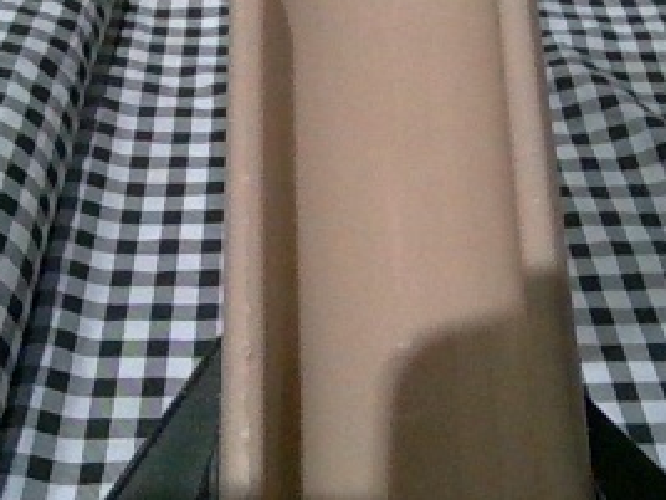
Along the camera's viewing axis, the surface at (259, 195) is 0.084 metres out.
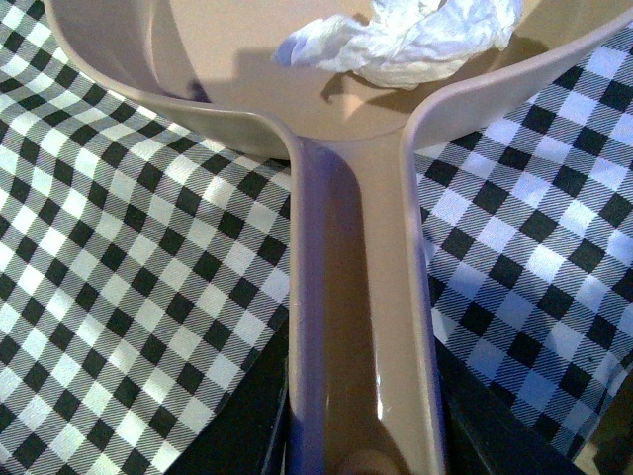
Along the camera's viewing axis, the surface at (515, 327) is 0.142 metres out.
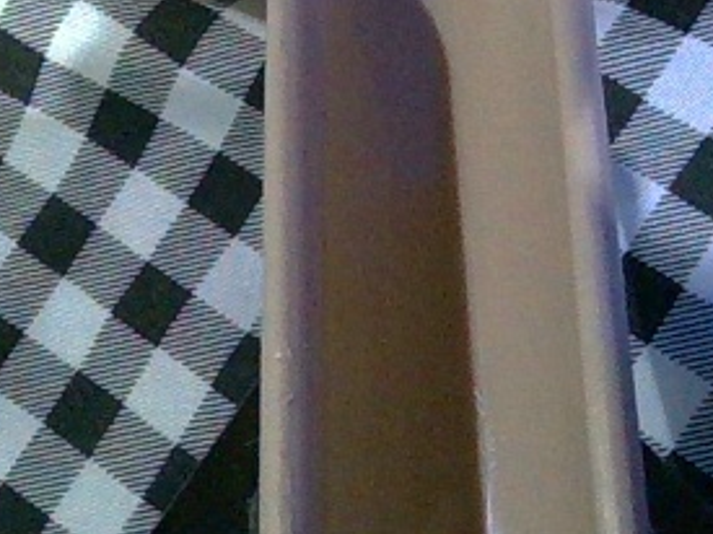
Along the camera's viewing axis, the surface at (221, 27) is 0.159 metres out.
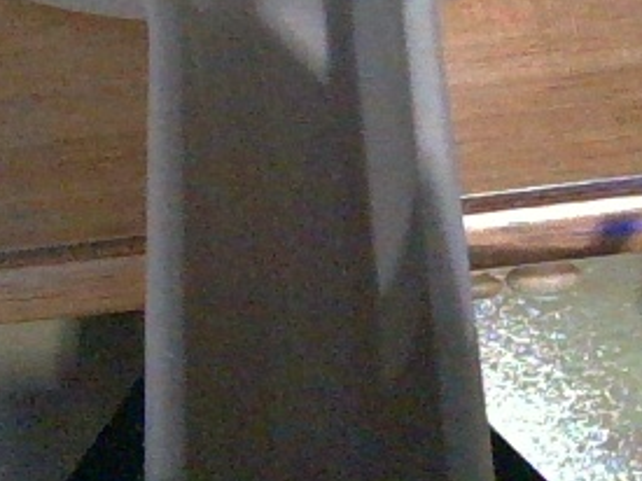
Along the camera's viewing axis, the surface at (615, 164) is 0.159 metres out.
